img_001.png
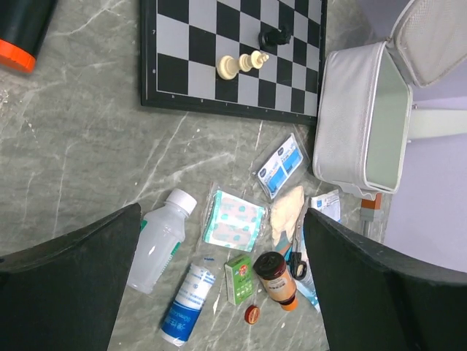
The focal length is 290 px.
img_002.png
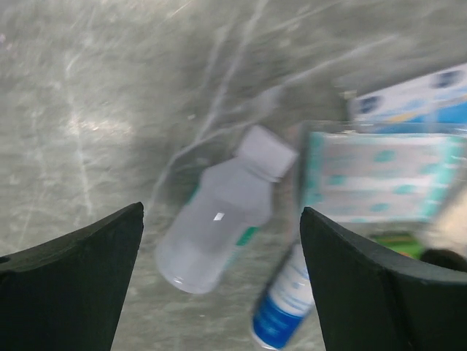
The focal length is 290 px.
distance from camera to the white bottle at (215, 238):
0.156 m
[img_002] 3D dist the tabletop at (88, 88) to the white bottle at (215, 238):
0.109 m
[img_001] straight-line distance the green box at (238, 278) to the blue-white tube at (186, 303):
0.088 m
